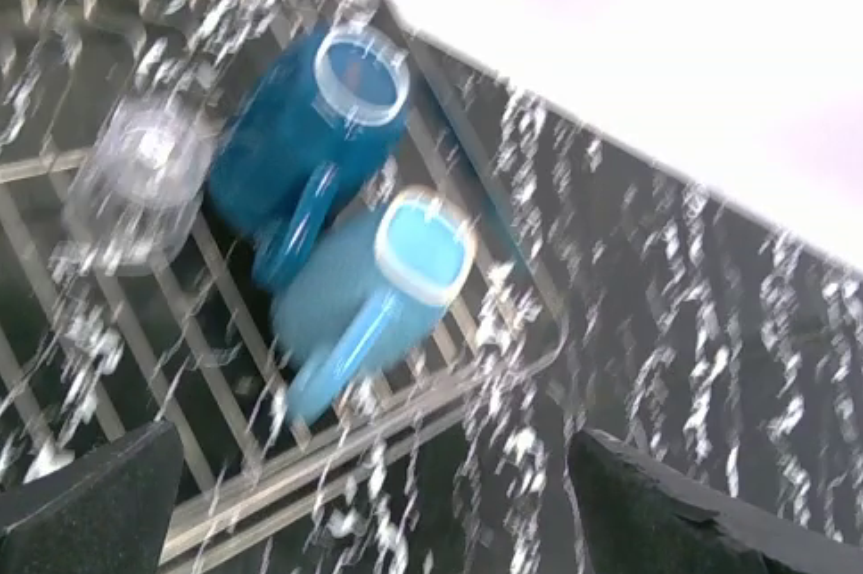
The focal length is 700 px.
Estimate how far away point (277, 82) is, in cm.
33.2
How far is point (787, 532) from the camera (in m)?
0.090
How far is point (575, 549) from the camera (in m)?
0.486
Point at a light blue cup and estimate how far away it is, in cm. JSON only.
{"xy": [378, 280], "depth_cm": 32.0}
